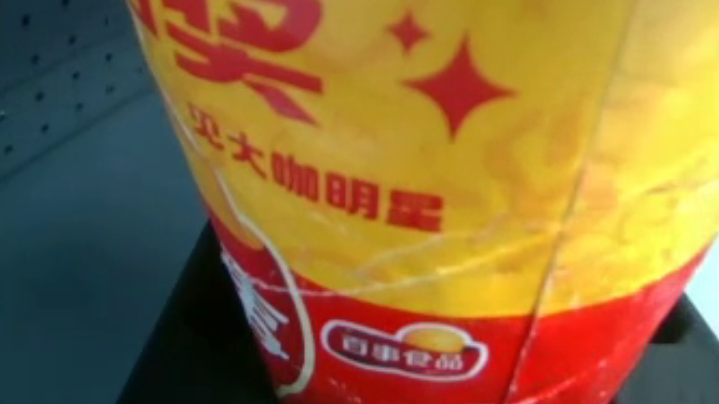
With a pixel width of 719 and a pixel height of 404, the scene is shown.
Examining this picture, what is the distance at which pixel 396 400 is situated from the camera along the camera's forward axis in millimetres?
69

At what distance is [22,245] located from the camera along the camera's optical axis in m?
0.363

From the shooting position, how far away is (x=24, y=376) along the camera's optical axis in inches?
12.74

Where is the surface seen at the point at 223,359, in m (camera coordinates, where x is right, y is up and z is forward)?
(-0.016, -0.018, 0.083)

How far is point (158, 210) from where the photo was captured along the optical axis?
0.397 meters

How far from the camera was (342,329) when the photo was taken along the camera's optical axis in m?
0.063

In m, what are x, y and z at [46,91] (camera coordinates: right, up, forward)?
(-0.172, 0.060, 0.381)

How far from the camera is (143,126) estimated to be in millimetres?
433

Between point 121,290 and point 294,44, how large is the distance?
0.343 meters

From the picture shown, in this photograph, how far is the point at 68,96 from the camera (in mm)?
397

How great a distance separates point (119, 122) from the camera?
0.430m

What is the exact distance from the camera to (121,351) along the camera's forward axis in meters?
0.342

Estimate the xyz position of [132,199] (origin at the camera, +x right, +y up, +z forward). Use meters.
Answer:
(-0.128, 0.001, 0.397)
